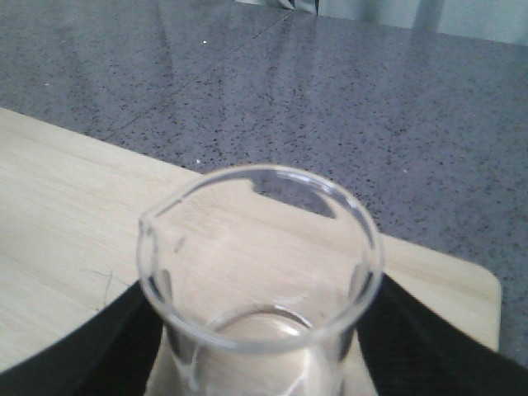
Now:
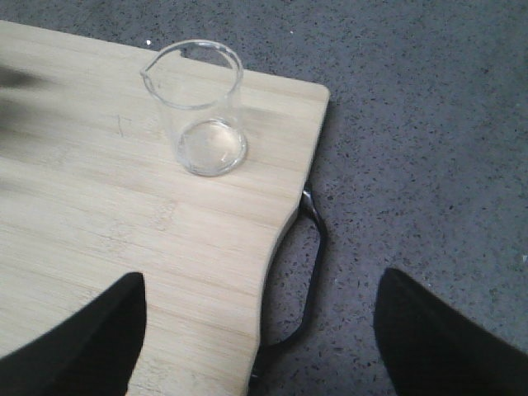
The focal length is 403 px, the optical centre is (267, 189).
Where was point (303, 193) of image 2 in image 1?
out of view
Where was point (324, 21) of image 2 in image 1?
[452, 162]
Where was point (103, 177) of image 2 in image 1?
out of view
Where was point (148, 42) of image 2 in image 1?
[198, 161]
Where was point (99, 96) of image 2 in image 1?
[94, 233]
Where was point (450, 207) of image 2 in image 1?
out of view
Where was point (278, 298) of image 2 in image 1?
out of view
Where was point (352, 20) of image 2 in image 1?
[495, 164]
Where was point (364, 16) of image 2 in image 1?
[512, 162]
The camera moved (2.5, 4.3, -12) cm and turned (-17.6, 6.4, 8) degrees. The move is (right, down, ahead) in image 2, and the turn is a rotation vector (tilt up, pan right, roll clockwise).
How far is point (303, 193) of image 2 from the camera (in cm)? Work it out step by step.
In image 1: out of view, so can't triangulate
Depth by eye ≈ 23.7 cm
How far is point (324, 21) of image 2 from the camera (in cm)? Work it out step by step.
In image 1: (452, 162)
Lens distortion: small
Corrected for the turn = (452, 162) rotated by (17.6, -6.4, -8) degrees = (398, 11)
Parallax in x = 398 - 324 = 74 px
Pixels from centre = 398 - 267 = 131 px
Depth = (focal length × move right - pixels from centre × move ahead) / parallax = (403 × 2.5 - 131 × (-12)) / 74 = (1007.5 - (-1572)) / 74 = 2579.5 / 74 = 34.9 cm
